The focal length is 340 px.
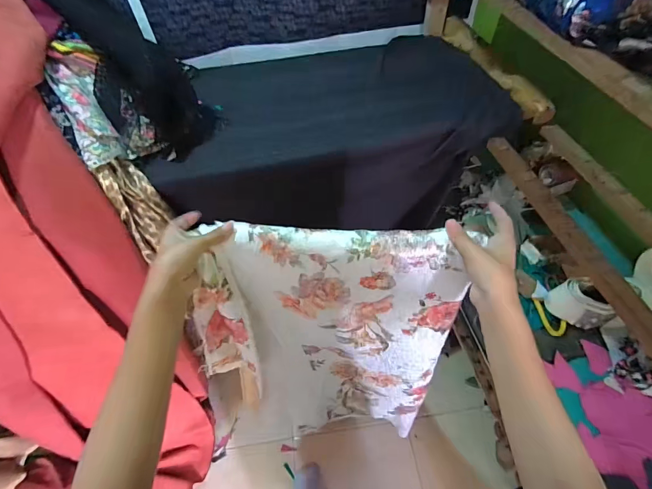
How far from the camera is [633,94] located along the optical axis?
1.566ft

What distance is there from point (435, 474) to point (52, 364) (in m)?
1.113

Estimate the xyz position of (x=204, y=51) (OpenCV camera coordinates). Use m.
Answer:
(-0.389, -0.620, 1.098)

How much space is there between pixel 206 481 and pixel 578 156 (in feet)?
4.543

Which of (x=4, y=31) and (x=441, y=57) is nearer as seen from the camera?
(x=4, y=31)

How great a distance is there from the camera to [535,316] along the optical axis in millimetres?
756

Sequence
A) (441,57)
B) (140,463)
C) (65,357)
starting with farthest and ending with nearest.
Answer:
(441,57) → (65,357) → (140,463)

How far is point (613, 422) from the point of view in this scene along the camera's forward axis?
2.091 feet

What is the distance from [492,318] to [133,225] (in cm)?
69.8

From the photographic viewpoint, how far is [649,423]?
63.1 centimetres

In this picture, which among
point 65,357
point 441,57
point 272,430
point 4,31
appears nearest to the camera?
point 4,31

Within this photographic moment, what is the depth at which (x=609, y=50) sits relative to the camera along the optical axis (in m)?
0.547

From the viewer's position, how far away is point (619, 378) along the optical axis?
68.2 cm

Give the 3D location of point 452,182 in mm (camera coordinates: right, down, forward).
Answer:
(322, -158, 872)

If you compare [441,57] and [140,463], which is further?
[441,57]

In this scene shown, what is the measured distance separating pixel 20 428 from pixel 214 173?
28.35 inches

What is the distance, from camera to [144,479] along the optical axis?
0.312 m

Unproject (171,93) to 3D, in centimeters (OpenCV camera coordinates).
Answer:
(-34.5, -33.7, 76.3)

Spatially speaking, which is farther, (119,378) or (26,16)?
(26,16)

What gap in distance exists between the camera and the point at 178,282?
0.367m

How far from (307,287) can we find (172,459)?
1.001m

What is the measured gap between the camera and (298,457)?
3.704 feet

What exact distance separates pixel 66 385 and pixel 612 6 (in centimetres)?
124.0
